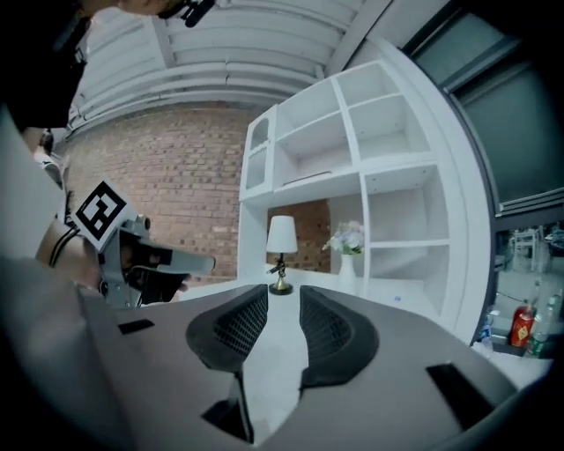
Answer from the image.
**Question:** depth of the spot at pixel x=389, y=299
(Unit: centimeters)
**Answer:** 41.0 centimeters

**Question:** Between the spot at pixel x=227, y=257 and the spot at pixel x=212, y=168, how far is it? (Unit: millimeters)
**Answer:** 785 millimeters

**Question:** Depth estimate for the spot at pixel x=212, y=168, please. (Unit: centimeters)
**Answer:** 106.7 centimeters

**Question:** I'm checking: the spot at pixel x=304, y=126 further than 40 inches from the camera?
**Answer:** no

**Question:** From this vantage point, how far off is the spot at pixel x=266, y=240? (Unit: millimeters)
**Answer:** 1003 millimeters

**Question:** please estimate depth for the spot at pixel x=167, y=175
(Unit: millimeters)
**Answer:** 960 millimeters

